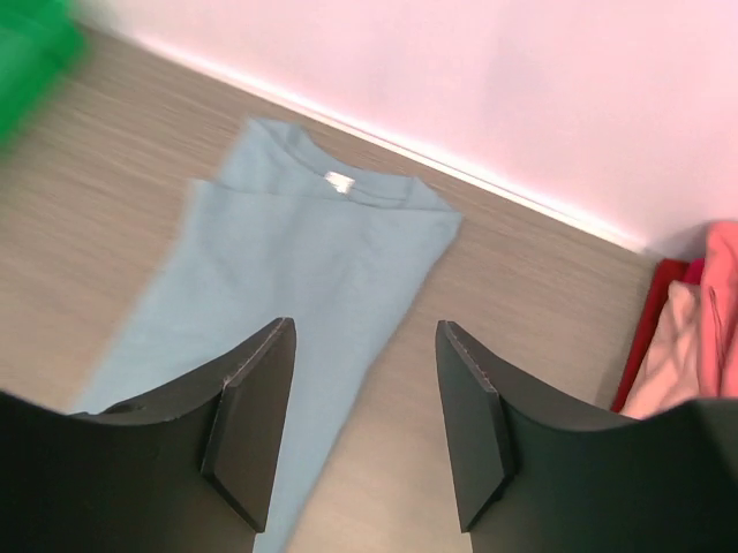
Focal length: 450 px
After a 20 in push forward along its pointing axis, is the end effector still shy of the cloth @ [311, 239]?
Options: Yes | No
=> No
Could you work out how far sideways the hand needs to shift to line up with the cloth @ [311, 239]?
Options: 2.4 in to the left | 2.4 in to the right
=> 2.4 in to the left
